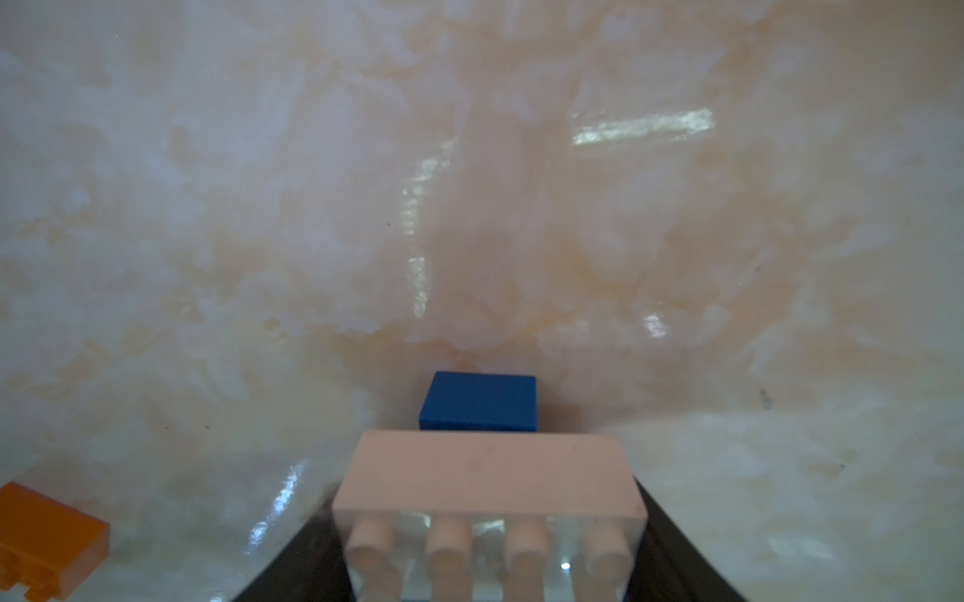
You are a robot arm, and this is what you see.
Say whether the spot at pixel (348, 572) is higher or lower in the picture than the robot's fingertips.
lower
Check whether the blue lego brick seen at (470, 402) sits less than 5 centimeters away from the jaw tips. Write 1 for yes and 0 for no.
1
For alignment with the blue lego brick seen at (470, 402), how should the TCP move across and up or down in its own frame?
0.4 centimeters to the left, 2.1 centimeters up
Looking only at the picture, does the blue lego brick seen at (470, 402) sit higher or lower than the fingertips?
higher
